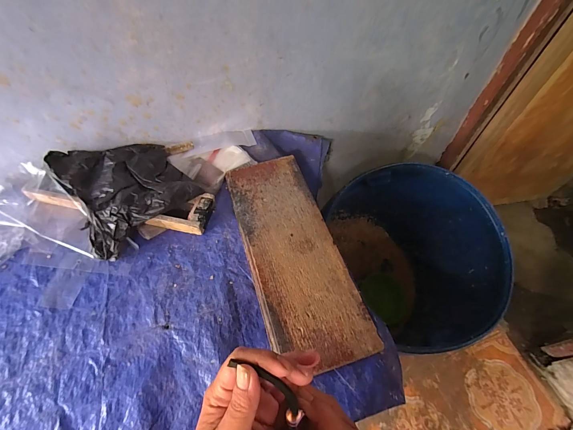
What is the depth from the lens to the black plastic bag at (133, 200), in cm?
67.1
